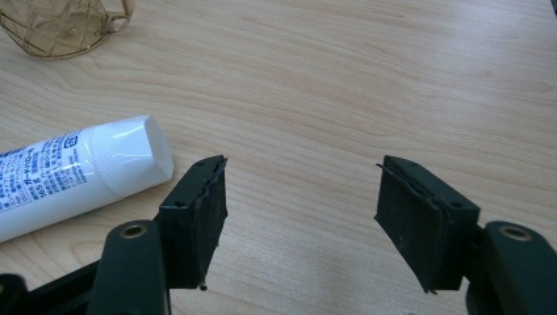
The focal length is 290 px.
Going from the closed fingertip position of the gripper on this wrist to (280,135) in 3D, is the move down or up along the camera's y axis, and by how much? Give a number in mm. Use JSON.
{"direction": "up", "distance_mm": 20}

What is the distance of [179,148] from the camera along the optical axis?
0.579 feet

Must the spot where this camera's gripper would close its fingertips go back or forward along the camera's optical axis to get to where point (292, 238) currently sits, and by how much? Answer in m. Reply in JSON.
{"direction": "forward", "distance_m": 0.033}

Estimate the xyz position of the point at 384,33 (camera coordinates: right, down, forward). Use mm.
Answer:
(93, -109, 250)

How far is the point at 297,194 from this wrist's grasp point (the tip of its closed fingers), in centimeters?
4.9

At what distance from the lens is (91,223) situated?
0.148 m

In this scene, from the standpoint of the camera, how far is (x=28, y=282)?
0.433 feet

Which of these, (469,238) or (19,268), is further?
(19,268)

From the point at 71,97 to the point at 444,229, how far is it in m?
0.236

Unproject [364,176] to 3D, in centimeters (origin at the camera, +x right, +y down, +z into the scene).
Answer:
(5.0, 1.1, 16.6)

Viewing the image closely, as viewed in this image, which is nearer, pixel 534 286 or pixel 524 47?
pixel 534 286

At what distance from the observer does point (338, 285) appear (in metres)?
0.133

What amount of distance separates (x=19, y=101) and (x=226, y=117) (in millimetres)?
147

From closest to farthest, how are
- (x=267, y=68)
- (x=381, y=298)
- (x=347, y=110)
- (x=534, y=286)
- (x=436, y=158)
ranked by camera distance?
(x=534, y=286) < (x=381, y=298) < (x=436, y=158) < (x=347, y=110) < (x=267, y=68)

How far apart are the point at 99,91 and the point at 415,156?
22.1 centimetres

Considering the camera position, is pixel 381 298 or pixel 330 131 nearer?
pixel 381 298

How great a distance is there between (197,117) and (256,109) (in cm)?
4.0

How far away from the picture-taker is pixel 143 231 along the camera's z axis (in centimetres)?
6.7

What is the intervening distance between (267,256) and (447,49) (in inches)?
8.85

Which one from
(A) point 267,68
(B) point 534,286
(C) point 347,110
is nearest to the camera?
(B) point 534,286

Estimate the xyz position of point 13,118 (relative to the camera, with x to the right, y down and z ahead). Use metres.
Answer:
(-0.176, -0.026, 0.189)

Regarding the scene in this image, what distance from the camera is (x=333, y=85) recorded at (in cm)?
21.0

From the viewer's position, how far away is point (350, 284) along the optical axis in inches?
5.24

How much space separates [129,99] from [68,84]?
0.168 feet

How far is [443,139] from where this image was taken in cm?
18.2

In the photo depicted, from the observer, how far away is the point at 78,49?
0.745 ft

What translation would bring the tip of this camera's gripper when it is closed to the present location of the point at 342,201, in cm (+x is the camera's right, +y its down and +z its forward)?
(2.6, 1.8, 4.5)
